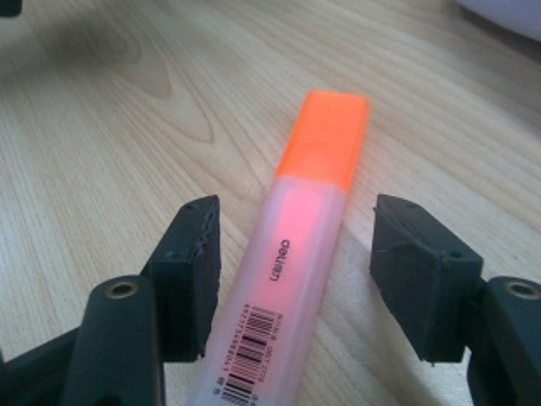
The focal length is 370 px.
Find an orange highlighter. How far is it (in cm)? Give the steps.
Location: (306, 229)
Opposite edges: (250, 243), (328, 266)
Size in the image = √((328 − 250)² + (266 − 243)²) = 81 px
Real size ≈ 2.3 cm
Depth = focal length × real size / size in the image = 370 × 2.3 / 81 = 10.5 cm
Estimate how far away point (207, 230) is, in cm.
8.1
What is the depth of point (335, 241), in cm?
10.9
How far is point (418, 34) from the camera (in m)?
0.167
